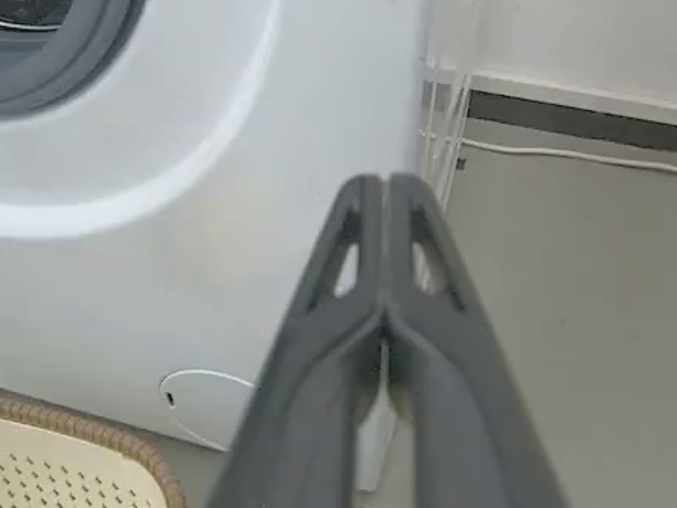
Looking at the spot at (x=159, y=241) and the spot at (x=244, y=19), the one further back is the spot at (x=159, y=241).
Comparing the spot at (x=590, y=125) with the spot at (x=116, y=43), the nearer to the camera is the spot at (x=116, y=43).
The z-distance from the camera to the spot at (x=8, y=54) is 45.5 centimetres.
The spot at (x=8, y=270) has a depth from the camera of 52.0 centimetres.
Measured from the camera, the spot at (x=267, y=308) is 46.5 centimetres away.
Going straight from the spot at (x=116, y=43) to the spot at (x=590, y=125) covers 67.8 centimetres.
